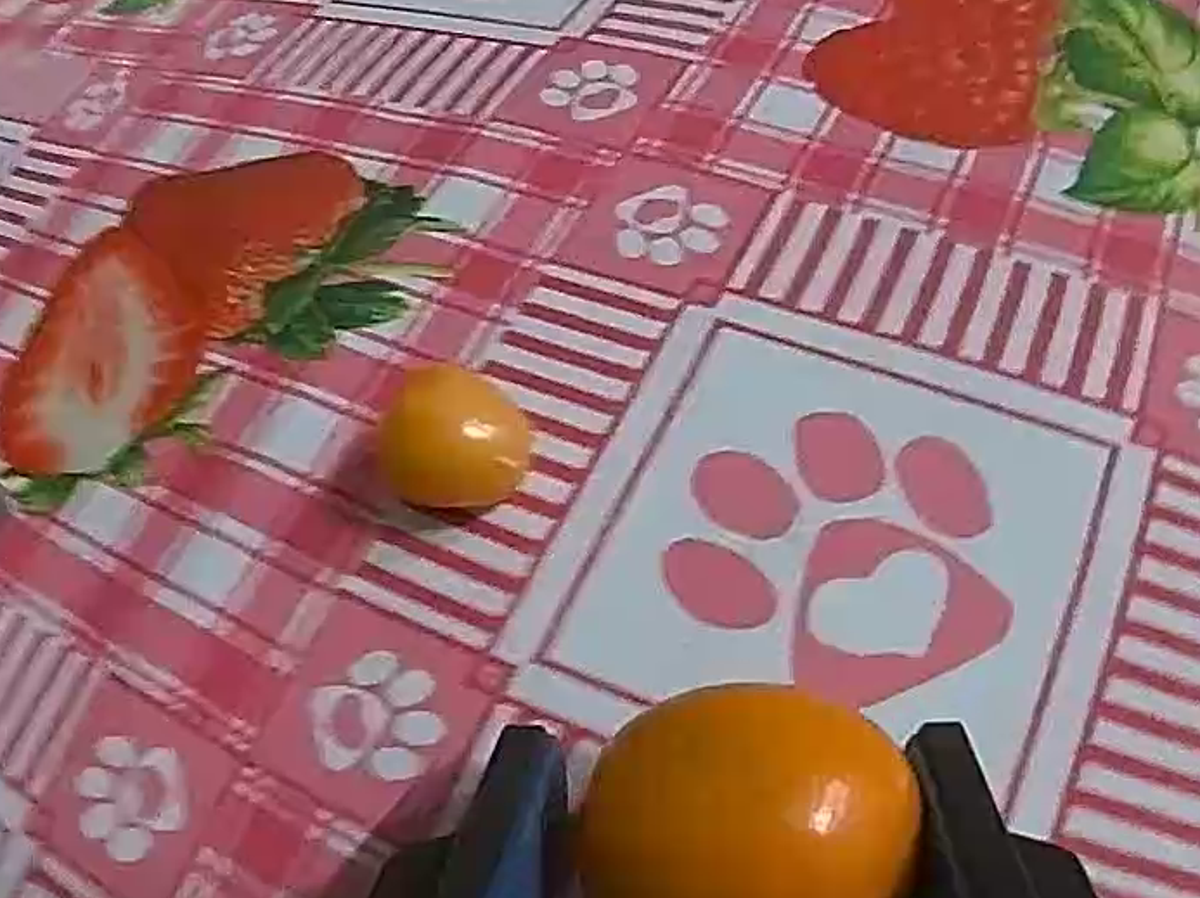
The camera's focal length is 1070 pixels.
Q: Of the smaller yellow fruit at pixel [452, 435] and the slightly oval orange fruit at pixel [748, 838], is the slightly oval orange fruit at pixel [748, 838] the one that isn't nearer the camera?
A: no
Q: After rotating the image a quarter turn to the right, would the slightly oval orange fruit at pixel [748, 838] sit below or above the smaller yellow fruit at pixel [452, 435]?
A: below
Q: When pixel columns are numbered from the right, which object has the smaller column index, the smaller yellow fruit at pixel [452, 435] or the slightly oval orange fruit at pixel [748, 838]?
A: the slightly oval orange fruit
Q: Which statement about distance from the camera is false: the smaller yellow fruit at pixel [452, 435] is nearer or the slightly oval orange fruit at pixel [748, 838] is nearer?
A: the smaller yellow fruit is nearer
